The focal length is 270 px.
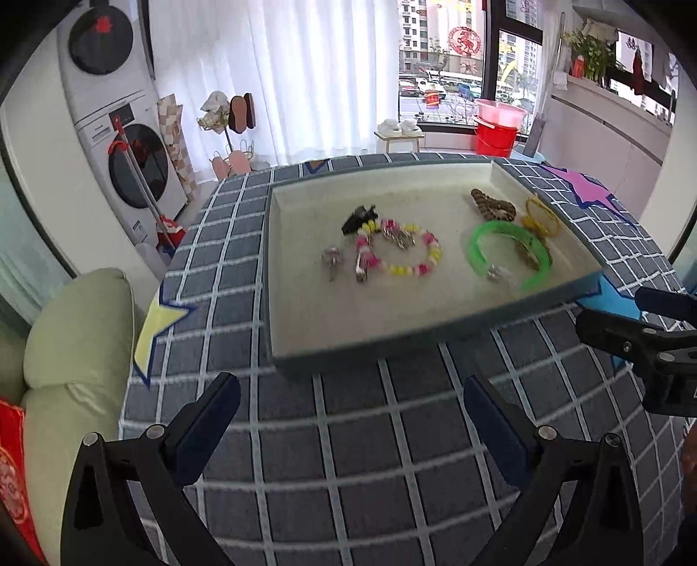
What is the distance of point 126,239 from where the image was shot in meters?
0.70

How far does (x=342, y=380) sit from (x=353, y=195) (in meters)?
0.21

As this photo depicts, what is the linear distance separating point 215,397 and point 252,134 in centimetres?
188.0

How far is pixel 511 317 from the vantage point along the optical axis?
0.17 m

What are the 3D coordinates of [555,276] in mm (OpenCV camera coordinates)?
(192, -20, 199)

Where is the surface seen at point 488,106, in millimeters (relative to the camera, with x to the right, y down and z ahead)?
(896, -1248, 1257)

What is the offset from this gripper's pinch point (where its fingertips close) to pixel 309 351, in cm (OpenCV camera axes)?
(-2.2, -0.6, 0.9)

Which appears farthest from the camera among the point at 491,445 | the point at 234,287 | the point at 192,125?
the point at 192,125

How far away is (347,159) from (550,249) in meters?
0.30

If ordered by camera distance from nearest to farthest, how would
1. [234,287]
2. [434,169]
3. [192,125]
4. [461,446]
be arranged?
[461,446] < [234,287] < [434,169] < [192,125]

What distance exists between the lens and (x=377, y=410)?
15.0 centimetres

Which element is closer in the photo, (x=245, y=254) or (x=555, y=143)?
(x=245, y=254)

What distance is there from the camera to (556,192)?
1.000ft

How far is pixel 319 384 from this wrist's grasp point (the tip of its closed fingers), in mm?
43

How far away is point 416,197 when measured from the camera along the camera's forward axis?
0.931ft

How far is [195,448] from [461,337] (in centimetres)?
16.5

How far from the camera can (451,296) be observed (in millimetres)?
194

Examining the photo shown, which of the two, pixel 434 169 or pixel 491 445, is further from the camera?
pixel 434 169

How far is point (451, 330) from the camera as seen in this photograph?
0.16 metres

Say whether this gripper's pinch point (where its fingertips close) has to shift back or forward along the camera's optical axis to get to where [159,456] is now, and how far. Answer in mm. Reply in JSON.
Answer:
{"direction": "back", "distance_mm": 81}

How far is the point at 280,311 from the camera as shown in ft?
0.61

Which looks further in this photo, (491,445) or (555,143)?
(555,143)

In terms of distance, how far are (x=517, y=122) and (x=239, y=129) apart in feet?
5.89

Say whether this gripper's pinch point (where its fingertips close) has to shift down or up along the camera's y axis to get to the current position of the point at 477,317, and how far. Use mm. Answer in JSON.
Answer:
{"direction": "up", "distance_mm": 23}

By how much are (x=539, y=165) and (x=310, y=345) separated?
0.50 metres

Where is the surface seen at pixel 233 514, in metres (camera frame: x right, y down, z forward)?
(-0.070, 0.129, 0.109)

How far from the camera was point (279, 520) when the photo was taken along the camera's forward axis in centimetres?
10.8
